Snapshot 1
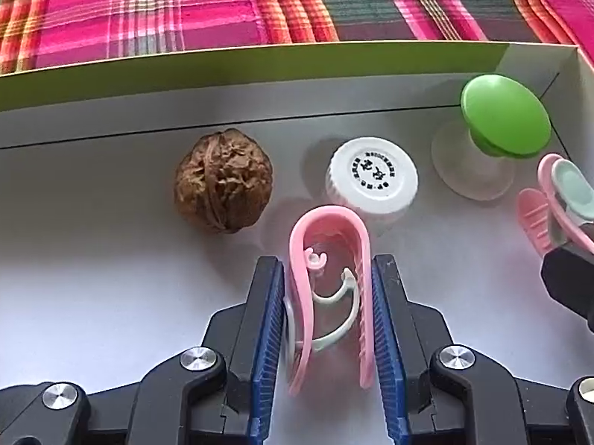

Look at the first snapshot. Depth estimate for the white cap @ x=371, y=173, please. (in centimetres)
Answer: 13.2 centimetres.
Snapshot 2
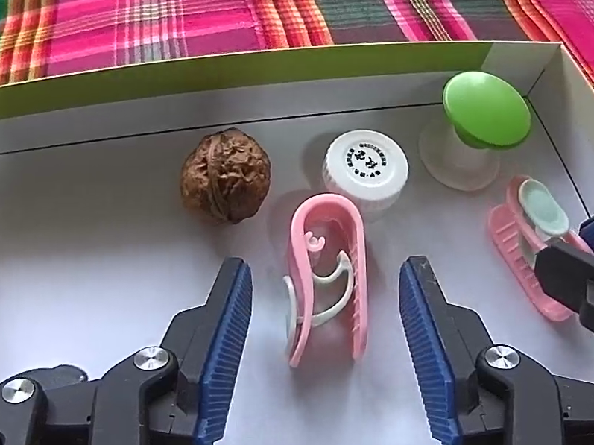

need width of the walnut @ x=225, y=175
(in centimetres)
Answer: 2.7 centimetres.
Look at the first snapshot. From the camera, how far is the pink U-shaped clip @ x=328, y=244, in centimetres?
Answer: 12.4 centimetres.
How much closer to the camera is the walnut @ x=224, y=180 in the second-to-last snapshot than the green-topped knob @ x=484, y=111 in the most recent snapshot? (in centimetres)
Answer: 2.8 centimetres.
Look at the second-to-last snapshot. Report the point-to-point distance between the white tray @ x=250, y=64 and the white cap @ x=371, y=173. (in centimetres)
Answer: 4.8 centimetres.
